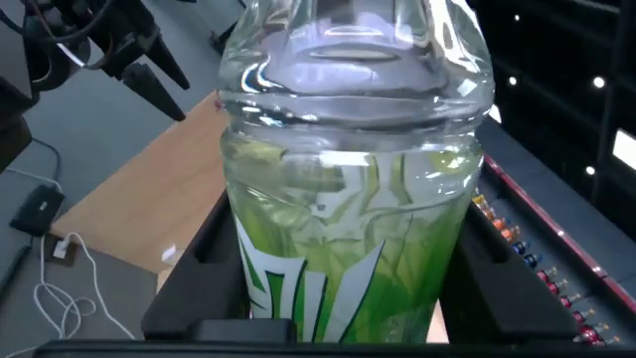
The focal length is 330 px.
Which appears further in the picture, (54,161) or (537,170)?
(537,170)

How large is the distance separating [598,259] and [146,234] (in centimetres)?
218.8

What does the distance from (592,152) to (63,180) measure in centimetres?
402.9

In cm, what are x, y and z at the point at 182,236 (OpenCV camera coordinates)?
(-56.8, 24.2, 136.3)

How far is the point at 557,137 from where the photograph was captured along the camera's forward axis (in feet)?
11.073

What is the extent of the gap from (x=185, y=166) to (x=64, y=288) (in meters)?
0.615

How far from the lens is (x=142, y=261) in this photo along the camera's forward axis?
4.598 ft

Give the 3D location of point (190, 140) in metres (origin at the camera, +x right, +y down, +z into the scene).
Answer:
(-0.436, -0.129, 1.112)

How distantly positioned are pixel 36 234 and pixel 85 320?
35.7 cm

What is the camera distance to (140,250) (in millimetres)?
1360

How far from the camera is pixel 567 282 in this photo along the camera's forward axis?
167.8cm

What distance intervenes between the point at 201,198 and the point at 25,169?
673 millimetres

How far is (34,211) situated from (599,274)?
7.996ft

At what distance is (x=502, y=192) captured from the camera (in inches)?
83.53

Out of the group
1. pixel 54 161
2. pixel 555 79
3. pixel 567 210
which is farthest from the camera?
pixel 555 79

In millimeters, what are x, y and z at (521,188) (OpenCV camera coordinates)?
(1243, 61, 1986)

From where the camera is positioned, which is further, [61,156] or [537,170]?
[537,170]

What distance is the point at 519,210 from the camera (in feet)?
6.623

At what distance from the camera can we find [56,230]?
3.986 ft

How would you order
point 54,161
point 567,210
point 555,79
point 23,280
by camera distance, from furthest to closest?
1. point 555,79
2. point 567,210
3. point 54,161
4. point 23,280

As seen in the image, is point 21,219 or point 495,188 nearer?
point 21,219

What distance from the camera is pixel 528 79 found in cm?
321.3

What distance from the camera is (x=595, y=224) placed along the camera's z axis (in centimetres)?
178.1
